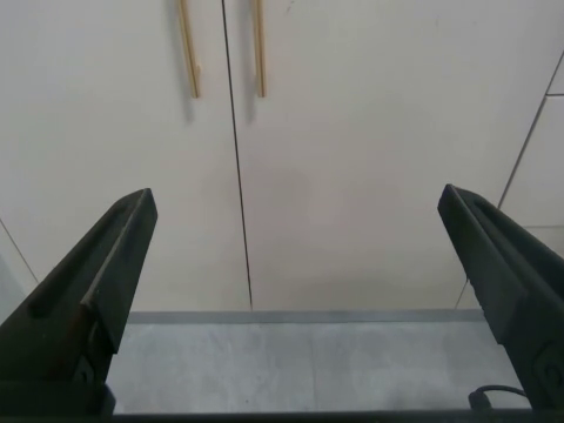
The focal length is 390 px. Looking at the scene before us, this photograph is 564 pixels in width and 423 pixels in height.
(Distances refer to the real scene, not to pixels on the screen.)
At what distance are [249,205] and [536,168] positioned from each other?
43.3 cm

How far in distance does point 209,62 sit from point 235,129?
0.093 metres

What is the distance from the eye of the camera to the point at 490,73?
48.4 centimetres

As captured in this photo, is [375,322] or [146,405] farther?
[375,322]

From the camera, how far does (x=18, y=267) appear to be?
2.185ft

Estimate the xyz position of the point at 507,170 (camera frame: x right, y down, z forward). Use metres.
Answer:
(0.336, -0.060, 0.575)

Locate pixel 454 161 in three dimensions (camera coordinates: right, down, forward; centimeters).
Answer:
(25.0, -7.3, 56.2)

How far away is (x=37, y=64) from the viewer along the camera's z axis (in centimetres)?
45.6

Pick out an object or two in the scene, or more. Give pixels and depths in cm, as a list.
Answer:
- cabinet doors (237, 153): 54.2 cm

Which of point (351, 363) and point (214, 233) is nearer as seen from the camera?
point (214, 233)

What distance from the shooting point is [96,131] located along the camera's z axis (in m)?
0.513

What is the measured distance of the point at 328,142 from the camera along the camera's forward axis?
53.7 cm

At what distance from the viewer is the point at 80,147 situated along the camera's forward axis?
52.7 centimetres

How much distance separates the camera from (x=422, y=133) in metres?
0.533

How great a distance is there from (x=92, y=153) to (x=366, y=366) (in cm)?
63.8

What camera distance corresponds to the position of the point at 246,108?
0.501 m

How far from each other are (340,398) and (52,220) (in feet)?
1.985

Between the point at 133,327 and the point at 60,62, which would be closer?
the point at 60,62
